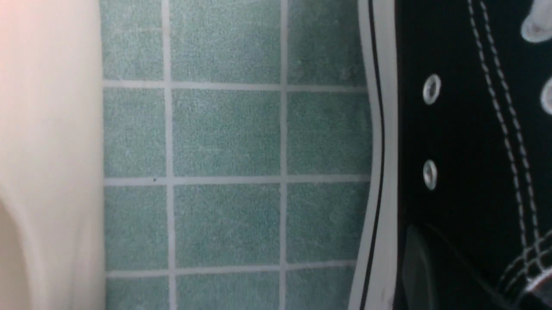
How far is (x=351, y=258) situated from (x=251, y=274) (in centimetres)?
4.7

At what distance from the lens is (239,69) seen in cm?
17.1

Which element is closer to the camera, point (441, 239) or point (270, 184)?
point (441, 239)

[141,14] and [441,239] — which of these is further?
[141,14]

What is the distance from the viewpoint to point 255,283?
181 millimetres

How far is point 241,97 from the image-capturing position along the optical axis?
17.2cm

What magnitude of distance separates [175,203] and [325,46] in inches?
3.81

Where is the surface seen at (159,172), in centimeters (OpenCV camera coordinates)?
(-5.1, 0.6, 17.1)

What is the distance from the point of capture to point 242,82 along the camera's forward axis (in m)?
0.172

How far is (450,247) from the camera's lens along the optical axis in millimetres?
104

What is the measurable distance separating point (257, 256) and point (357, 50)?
105 mm

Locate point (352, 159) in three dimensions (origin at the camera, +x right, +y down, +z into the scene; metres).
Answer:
(0.036, 0.001, 0.181)

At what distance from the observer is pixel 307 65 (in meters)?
0.174

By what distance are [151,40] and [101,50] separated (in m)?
0.021

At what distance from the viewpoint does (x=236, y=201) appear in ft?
0.579

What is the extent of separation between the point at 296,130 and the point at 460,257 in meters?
0.093

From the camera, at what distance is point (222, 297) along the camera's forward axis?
7.09 inches

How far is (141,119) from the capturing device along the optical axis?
16.8 centimetres

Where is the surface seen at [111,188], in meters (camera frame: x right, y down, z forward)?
(-0.071, 0.013, 0.169)

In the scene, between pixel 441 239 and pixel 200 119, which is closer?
pixel 441 239

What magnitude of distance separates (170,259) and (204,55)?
0.092 m
